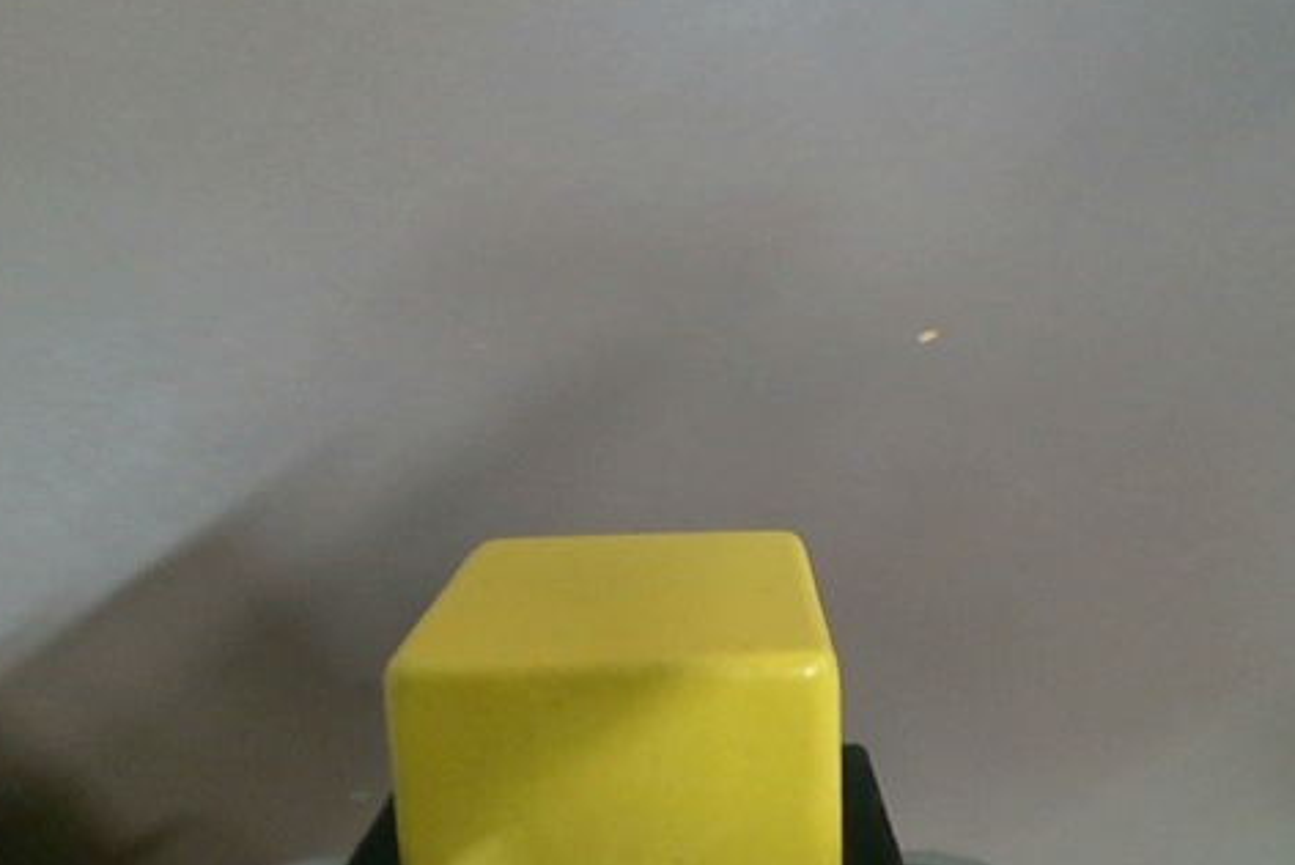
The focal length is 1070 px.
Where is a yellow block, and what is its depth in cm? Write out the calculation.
Position in the image: (615, 704)
Edges: (397, 801), (839, 794)
Size in pixels = sqrt((839 - 397)^2 + (801 - 794)^2) = 442 px
True size: about 4.9 cm
Depth = focal length * true size / size in pixels = 1070 * 4.9 / 442 = 11.9 cm
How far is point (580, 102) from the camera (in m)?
0.38
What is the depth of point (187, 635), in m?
0.43
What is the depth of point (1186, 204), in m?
0.40
